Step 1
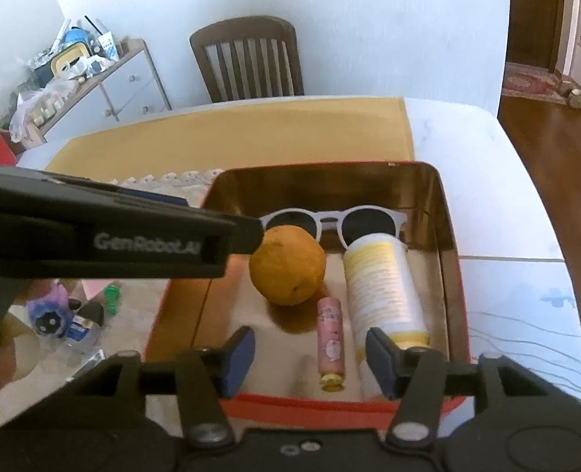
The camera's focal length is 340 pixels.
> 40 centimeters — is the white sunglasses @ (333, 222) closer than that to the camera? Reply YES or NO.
YES
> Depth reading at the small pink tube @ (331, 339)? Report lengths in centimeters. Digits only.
20.6
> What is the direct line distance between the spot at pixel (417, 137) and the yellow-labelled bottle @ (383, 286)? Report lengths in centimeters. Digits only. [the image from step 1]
24.6
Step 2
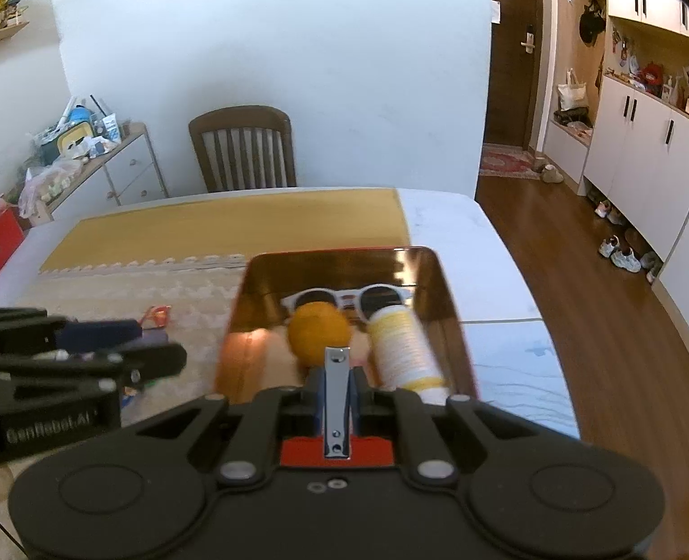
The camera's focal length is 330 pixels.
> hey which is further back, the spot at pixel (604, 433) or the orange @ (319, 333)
spot at pixel (604, 433)
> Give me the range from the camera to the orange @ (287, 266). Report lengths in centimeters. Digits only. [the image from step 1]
21.6
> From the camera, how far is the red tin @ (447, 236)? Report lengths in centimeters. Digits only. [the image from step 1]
20.1
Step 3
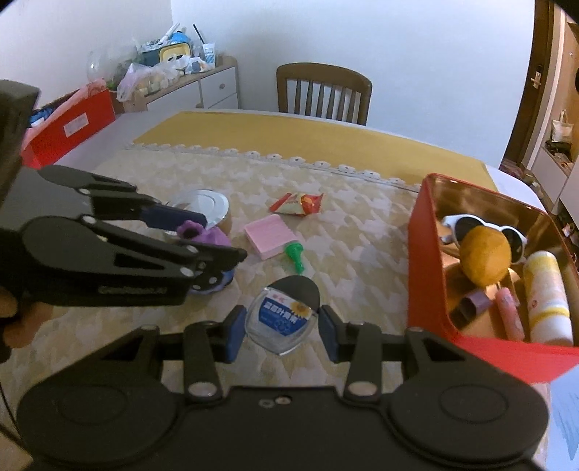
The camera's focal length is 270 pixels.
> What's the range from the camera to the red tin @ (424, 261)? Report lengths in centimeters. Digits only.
19.1
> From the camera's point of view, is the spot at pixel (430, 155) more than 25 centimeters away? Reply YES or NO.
YES
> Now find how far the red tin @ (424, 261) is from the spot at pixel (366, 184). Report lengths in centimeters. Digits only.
16.5
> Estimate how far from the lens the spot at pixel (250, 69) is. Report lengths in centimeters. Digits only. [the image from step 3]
106.5
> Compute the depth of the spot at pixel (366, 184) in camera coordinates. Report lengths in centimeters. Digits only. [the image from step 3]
33.2
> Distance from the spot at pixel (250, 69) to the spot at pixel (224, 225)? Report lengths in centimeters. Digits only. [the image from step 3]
110.9
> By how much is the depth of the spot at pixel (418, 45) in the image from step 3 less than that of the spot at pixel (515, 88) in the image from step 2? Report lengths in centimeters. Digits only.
141.8
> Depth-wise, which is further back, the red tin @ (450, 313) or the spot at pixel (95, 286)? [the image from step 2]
spot at pixel (95, 286)
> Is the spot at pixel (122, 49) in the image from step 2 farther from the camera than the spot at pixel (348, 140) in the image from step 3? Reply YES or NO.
YES
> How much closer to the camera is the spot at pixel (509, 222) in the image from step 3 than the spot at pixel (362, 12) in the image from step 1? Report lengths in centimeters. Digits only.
65.4
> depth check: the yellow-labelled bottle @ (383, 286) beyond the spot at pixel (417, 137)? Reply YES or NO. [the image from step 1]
NO
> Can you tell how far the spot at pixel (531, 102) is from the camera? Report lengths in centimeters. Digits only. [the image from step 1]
173.4
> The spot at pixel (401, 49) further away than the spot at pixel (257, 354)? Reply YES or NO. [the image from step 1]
YES
